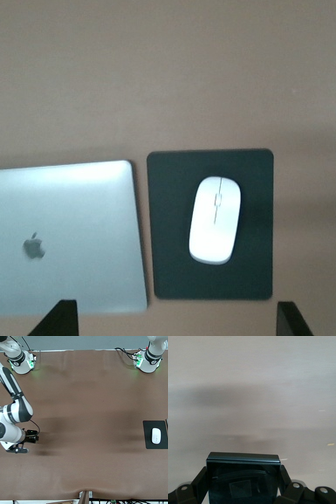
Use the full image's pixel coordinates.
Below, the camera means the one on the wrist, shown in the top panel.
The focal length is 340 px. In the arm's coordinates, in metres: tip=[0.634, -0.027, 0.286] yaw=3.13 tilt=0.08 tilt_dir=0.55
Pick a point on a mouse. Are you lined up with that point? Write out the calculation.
Mouse: at (215, 220)
Spot straight below the gripper: (205, 211)
Offset right in the picture ≈ 0.013 m
Offset up in the picture ≈ -0.012 m
Picture right, in the arm's axes = (cos(yaw), sin(yaw)) = (cos(3.13), sin(3.13)) = (-1.000, 0.012)
Picture up, in the arm's axes = (-sin(yaw), cos(yaw)) = (-0.012, -1.000)
Move = offset right × picture right + offset up × picture up = 0.013 × (-1.000, 0.012) + (-0.012) × (-0.012, -1.000) = (-0.013, 0.012) m
New position = tip + move = (0.634, -0.027) + (-0.013, 0.012) = (0.621, -0.015) m
Length of the move = √((-0.013)² + 0.012²) = 0.018 m
Lined up (within 0.02 m)? 0.018 < 0.02, so yes
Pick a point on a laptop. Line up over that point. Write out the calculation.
Laptop: at (34, 236)
Spot straight below the gripper: (205, 211)
Offset right in the picture ≈ -0.236 m
Offset up in the picture ≈ -0.037 m
Picture right, in the arm's axes = (cos(yaw), sin(yaw)) = (cos(3.13), sin(3.13)) = (-1.000, 0.012)
Picture up, in the arm's axes = (-sin(yaw), cos(yaw)) = (-0.012, -1.000)
Move = offset right × picture right + offset up × picture up = -0.236 × (-1.000, 0.012) + (-0.037) × (-0.012, -1.000) = (0.236, 0.034) m
New position = tip + move = (0.634, -0.027) + (0.236, 0.034) = (0.870, 0.007) m
Length of the move = √(0.236² + 0.034²) = 0.238 m
Lined up to begin with (within 0.02 m)? 0.238 ≥ 0.02, so no
